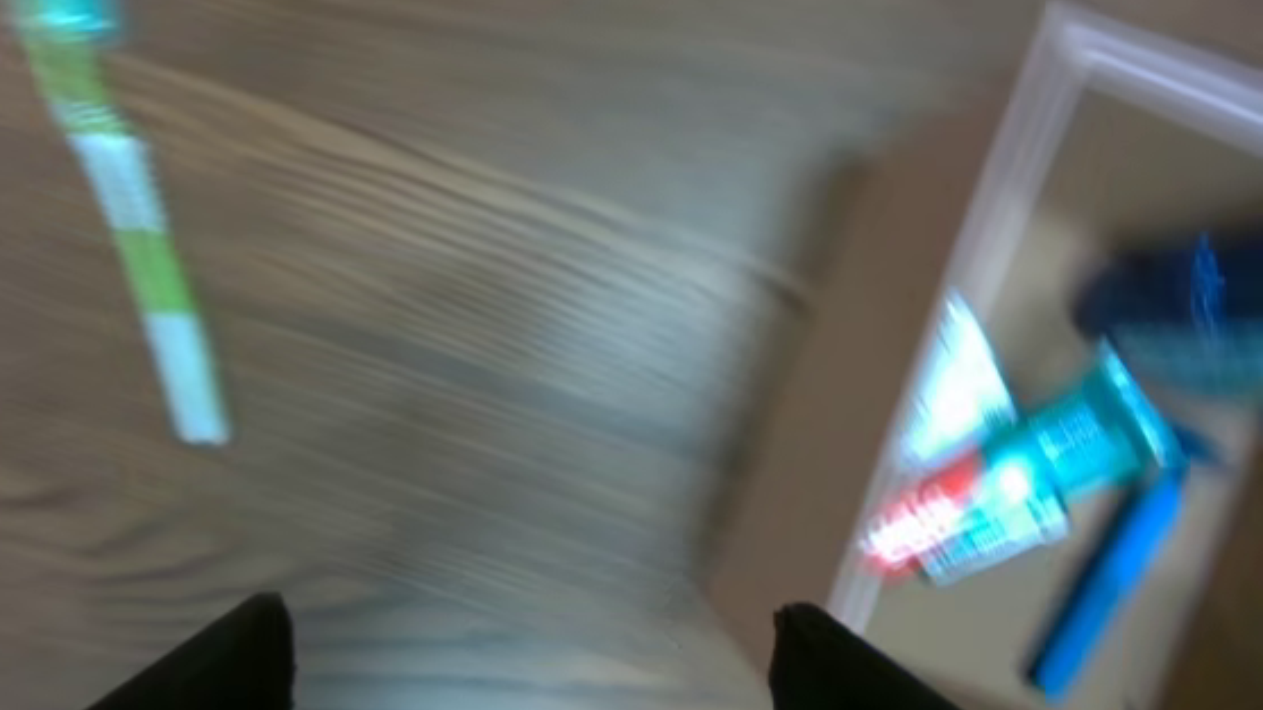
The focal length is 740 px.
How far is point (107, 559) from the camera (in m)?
0.274
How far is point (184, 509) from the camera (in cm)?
27.4
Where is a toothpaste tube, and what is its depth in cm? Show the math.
Location: (1089, 443)
Opposite edges: (915, 569), (1146, 401)
Apparent span = sqrt((1146 - 915)**2 + (569 - 401)**2) = 286 px
Actual span ~ 9.6 cm
Depth = focal length * actual span / apparent span = 740 * 9.6 / 286 = 24.8 cm
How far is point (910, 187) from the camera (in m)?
0.252
